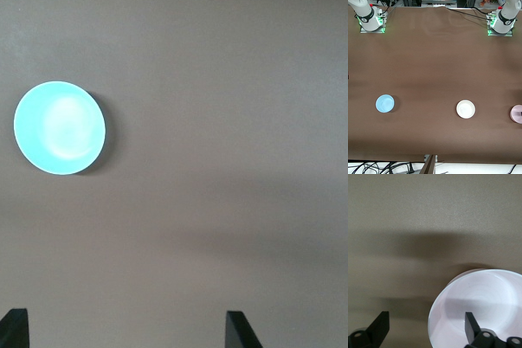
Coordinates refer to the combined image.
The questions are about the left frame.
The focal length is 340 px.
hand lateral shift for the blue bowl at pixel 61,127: Left: 11.5 cm
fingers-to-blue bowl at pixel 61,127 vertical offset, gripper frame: Up: 11.9 cm
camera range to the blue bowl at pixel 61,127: 47.0 cm
